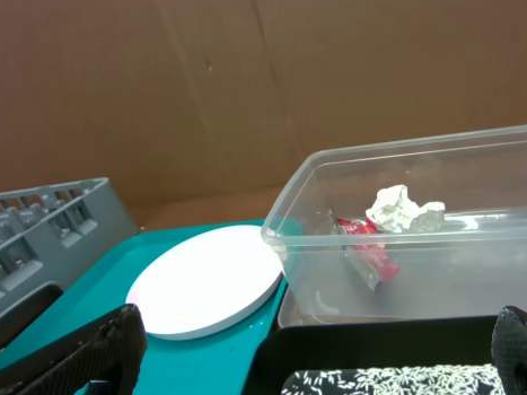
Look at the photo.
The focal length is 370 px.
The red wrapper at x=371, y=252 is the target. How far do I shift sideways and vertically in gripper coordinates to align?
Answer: It's 4.1 centimetres to the right and 8.8 centimetres down.
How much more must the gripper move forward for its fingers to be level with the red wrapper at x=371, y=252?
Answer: Still 16.3 centimetres.
